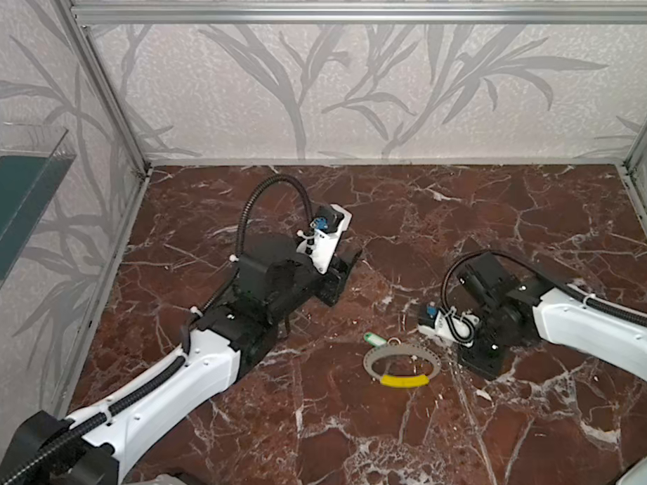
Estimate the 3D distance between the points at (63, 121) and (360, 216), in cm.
61.4
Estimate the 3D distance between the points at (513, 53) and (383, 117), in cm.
31.0
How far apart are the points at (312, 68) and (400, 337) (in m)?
0.575
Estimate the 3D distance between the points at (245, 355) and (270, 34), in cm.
66.5
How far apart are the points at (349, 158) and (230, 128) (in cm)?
29.0
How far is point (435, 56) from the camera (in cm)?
106.9
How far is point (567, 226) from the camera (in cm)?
112.8
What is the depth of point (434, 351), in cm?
92.9
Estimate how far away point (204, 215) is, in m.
1.142
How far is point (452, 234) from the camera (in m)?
1.109
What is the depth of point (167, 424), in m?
0.513
